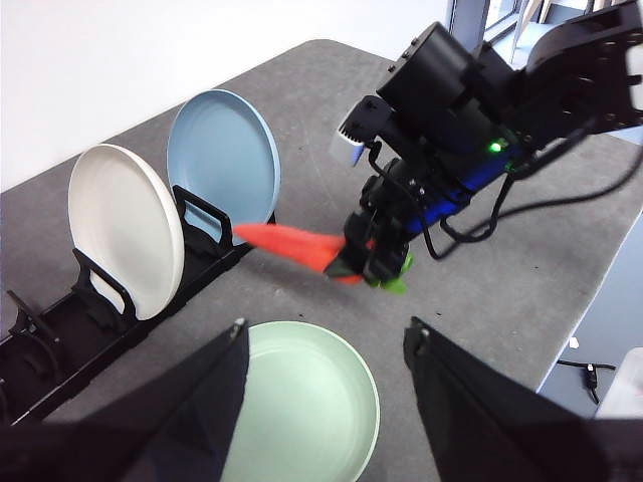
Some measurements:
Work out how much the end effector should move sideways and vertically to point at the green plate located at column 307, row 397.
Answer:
left: 2.2cm and down: 24.5cm
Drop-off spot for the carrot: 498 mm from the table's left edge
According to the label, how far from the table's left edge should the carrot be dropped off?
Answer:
The carrot should be dropped off 498 mm from the table's left edge.
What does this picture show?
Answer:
A black robot arm holds an orange carrot-like object over a grey table, with a pale green plate on the table and two more plates standing in a black rack.
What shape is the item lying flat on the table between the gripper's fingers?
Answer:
Round
